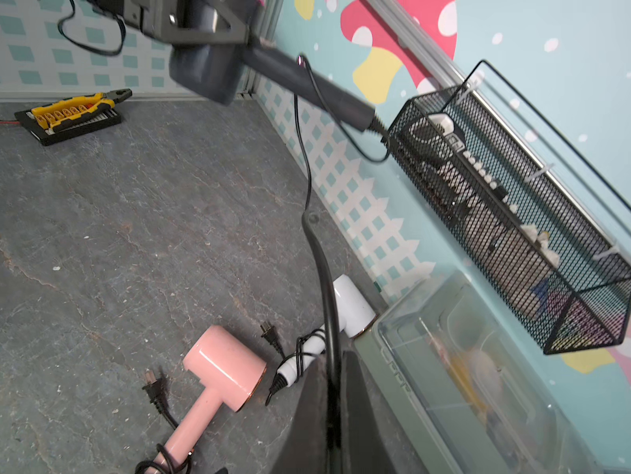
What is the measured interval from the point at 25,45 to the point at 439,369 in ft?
3.102

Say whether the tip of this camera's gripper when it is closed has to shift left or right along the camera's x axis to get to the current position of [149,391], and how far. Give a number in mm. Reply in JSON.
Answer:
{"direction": "left", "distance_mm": 246}

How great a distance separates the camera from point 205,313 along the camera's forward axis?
1.625 feet

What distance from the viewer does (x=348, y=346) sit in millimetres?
585

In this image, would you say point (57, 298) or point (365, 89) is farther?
point (365, 89)

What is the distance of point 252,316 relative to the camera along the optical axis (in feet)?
1.734

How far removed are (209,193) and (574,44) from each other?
26.82 inches

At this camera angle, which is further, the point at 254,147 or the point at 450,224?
the point at 254,147

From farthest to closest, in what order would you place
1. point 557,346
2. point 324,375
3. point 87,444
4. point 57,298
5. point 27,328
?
point 57,298 → point 27,328 → point 87,444 → point 557,346 → point 324,375

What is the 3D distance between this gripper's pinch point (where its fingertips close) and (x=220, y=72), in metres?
0.301

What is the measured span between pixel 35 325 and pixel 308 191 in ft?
1.860

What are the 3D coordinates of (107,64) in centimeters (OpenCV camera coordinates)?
(-47.9, -37.0, 62.1)

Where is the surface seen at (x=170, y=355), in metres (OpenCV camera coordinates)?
(-0.233, 0.177, 0.444)

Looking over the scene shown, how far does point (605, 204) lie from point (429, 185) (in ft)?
0.879

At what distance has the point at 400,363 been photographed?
0.482 metres

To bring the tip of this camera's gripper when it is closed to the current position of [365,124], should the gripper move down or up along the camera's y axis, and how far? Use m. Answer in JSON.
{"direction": "up", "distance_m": 0.179}

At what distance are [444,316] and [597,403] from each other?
31.1 centimetres

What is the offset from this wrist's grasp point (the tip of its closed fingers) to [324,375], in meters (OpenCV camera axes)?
(-0.002, -0.007, -0.012)

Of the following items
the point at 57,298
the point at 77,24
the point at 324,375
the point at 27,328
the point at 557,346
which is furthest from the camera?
the point at 77,24

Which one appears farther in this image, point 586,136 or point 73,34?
point 73,34

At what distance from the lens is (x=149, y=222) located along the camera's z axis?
0.525m

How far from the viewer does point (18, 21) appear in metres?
0.497

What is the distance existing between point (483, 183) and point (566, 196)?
0.444ft

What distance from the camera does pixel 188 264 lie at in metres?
0.521

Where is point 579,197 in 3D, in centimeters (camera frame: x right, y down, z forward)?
(41.5, -5.8, 39.5)

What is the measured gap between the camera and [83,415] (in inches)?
14.73

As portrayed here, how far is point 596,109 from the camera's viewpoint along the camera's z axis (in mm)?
355
